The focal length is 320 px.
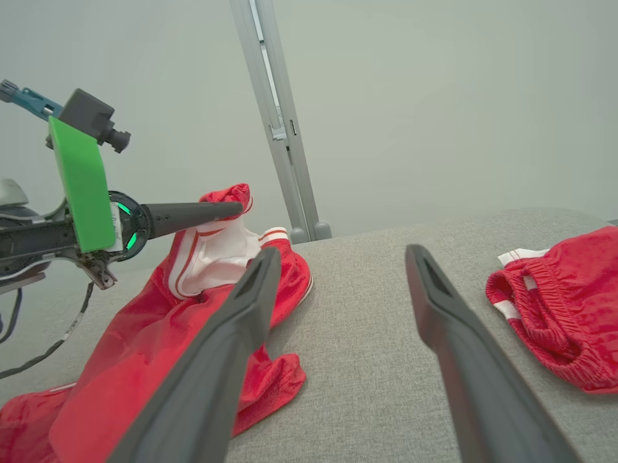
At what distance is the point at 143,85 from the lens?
608 mm

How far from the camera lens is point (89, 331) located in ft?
1.23

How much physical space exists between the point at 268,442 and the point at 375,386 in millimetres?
82

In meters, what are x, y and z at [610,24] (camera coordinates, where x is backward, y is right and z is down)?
(-0.540, 0.581, -0.402)

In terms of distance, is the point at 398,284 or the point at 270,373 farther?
the point at 398,284

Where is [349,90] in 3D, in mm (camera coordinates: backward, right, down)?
(-611, 80, -274)

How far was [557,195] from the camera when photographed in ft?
2.29

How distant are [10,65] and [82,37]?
0.507 feet

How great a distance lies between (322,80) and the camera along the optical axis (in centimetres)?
60.4

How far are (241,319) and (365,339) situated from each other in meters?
0.21

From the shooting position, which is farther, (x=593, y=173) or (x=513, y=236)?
(x=593, y=173)

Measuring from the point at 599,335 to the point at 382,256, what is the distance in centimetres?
21.3

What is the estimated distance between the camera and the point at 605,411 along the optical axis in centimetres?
17.7

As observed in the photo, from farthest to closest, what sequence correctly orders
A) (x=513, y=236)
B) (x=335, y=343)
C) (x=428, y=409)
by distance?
(x=513, y=236) → (x=335, y=343) → (x=428, y=409)

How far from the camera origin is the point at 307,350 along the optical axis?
0.888 feet

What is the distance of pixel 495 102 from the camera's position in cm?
61.2

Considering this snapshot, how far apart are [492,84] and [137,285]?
72.1 centimetres

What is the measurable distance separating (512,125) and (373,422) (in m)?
0.67

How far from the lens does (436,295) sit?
83 mm

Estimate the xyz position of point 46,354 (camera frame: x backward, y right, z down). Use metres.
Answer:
(-0.335, -0.270, 0.127)

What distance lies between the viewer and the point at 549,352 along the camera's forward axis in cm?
20.9

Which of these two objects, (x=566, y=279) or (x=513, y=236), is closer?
(x=566, y=279)

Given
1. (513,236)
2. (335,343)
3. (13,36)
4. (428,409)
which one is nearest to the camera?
(428,409)
